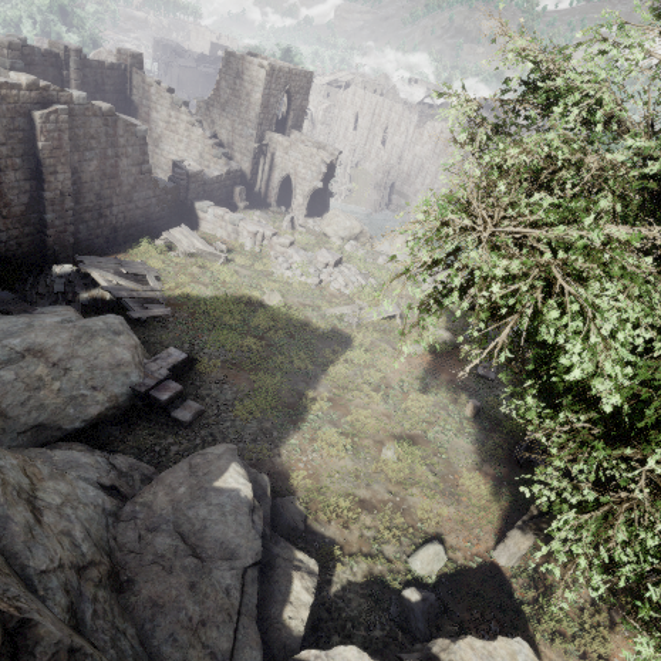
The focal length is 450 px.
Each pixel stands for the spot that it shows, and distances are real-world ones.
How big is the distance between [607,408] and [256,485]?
887 centimetres

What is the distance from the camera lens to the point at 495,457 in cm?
1478

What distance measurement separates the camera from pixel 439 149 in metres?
55.4

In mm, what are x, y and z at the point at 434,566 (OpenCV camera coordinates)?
(2511, 5707, 10950)

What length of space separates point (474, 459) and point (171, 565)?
993 centimetres

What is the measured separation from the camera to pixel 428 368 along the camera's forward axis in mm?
19143

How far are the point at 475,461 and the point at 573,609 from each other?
4721mm

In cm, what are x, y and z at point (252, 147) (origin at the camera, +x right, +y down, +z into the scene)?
(-598, -1404, 3498)

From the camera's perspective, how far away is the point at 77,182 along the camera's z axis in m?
20.5

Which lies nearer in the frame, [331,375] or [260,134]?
[331,375]

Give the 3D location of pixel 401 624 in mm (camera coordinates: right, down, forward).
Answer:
(1534, 6342, 9757)

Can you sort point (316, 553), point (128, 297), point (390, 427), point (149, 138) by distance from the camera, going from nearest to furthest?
point (316, 553), point (390, 427), point (128, 297), point (149, 138)

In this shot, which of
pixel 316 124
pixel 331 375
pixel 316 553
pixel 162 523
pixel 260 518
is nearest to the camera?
pixel 162 523

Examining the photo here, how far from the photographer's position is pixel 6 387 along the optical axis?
39.3 ft

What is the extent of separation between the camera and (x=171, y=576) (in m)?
8.04

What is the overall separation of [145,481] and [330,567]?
4.83m

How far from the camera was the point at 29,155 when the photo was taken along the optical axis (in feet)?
59.1

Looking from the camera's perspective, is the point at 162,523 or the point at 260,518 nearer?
the point at 162,523

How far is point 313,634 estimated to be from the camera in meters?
9.33

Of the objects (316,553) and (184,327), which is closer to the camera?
(316,553)

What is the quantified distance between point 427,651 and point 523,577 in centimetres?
482

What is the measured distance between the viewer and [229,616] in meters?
7.69

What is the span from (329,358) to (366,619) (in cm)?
996
